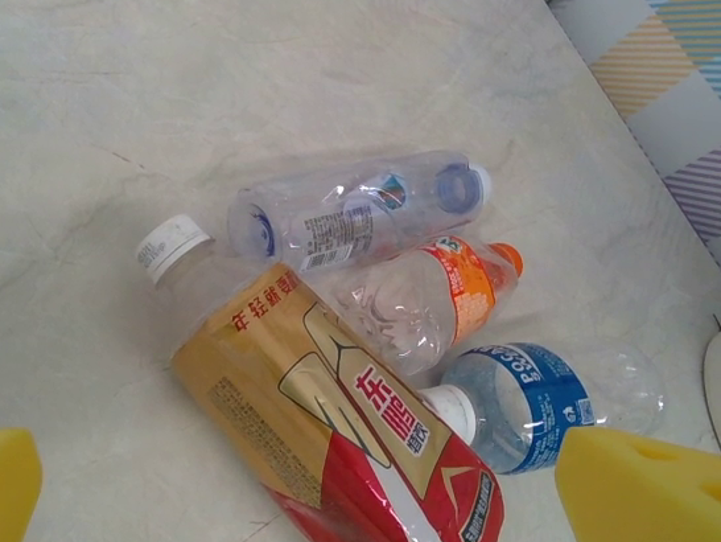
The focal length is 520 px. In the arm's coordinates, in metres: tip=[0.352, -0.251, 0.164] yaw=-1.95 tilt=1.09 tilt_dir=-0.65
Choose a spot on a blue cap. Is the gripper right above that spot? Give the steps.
Blue cap: pixel (457, 188)
Spot straight below the gripper: (128, 527)
Error right in the picture ≈ 0.166 m
Error up in the picture ≈ 0.196 m
Picture right, in the arm's axes = (cos(yaw), sin(yaw)) = (cos(-1.95), sin(-1.95)) = (-0.370, -0.929)
Picture up, in the arm's axes = (-sin(yaw), cos(yaw)) = (0.929, -0.370)
Move = error right · picture right + error up · picture up = 0.166 · (-0.370, -0.929) + 0.196 · (0.929, -0.370) = (0.121, -0.227) m
Goal = tip + move = (0.352, -0.251) + (0.121, -0.227) = (0.473, -0.478) m
Distance to move = √(0.121² + (-0.227)²) = 0.257 m
Lined up (within 0.02 m)? 0.257 ≥ 0.02, so no
